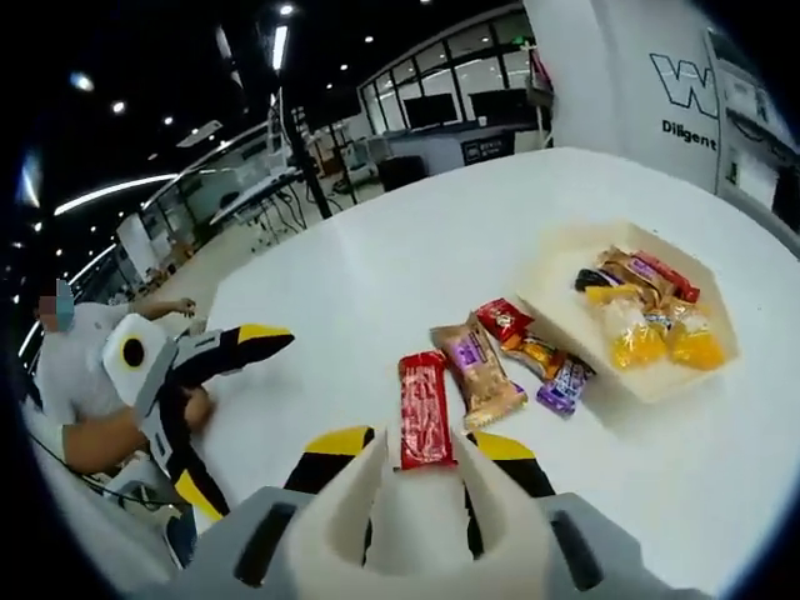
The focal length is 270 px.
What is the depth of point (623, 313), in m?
0.144
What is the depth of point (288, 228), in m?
3.098
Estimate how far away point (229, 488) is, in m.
0.138
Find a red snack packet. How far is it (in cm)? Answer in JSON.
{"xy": [426, 444], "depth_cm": 13.7}
